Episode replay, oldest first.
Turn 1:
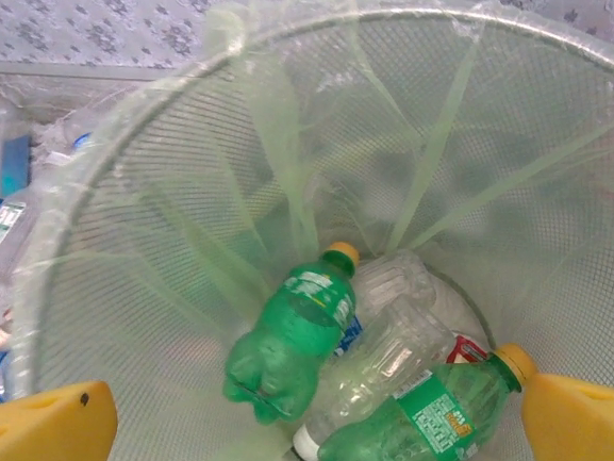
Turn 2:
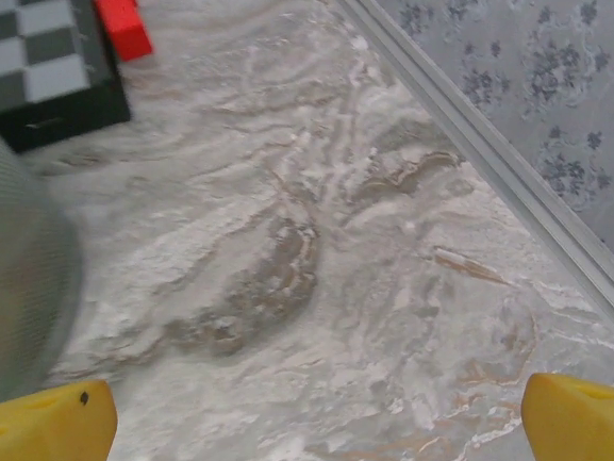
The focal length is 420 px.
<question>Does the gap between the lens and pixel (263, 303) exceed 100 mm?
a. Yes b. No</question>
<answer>a</answer>
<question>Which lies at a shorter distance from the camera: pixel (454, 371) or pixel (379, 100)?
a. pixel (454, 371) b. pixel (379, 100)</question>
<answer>a</answer>
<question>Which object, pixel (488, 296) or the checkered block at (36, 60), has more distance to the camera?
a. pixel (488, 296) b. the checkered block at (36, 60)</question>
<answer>b</answer>
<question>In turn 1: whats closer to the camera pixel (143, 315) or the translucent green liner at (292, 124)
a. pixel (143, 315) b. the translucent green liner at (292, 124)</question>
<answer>a</answer>
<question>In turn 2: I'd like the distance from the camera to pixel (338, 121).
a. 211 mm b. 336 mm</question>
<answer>b</answer>
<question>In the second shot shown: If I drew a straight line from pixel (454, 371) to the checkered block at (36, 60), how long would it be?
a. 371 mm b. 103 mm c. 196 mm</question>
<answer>a</answer>
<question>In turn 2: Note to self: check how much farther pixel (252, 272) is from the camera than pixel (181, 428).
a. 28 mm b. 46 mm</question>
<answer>b</answer>
